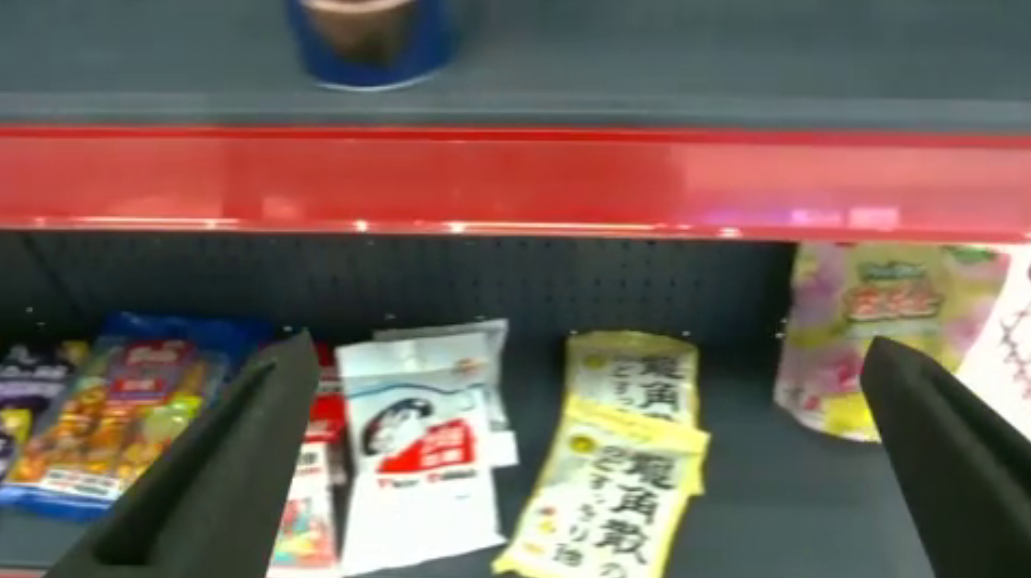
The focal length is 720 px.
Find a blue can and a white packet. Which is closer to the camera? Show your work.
Blue can: at (373, 35), depth ≈ 27.2 cm
White packet: at (421, 511), depth ≈ 61.0 cm
Depths: 27.2 < 61.0
Closer: blue can
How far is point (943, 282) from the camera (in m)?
0.598
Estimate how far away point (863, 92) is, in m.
0.265
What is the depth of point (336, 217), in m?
0.287
